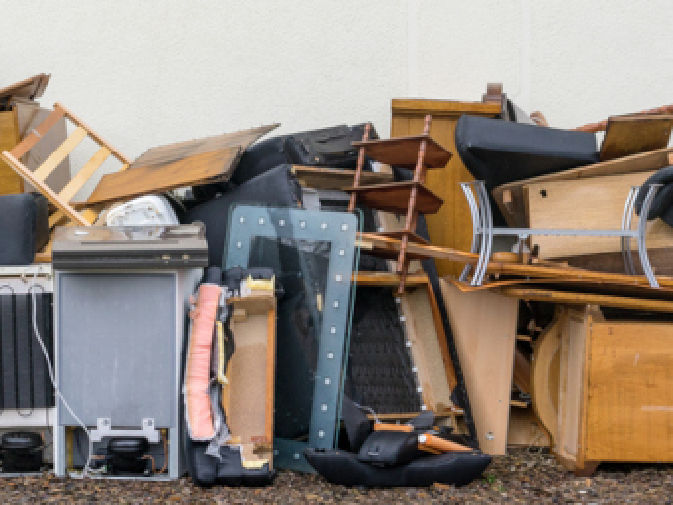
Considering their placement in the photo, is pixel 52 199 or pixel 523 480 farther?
pixel 52 199

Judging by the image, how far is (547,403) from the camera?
3677 mm

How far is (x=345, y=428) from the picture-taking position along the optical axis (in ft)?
11.4

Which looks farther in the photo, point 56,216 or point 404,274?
point 56,216

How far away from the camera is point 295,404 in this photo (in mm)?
3468

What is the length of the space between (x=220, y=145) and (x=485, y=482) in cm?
211

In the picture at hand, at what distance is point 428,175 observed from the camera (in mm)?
4394

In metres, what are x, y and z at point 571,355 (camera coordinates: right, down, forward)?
(0.97, 0.42, 3.52)

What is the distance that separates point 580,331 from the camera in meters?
3.41

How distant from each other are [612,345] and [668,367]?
236 millimetres

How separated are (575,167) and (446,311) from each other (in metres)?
0.92

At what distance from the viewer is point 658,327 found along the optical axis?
10.9 feet

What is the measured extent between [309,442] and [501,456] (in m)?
0.86

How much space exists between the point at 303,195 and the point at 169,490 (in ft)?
4.86

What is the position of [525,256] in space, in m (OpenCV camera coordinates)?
(0.81, 0.02, 3.68)

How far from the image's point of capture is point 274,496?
122 inches

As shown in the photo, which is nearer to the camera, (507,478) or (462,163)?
(507,478)

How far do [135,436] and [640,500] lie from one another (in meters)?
1.86

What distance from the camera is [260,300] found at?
3.32m

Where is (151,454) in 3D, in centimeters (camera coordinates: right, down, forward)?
(-72, 78, 332)

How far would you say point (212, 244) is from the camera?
4013 mm
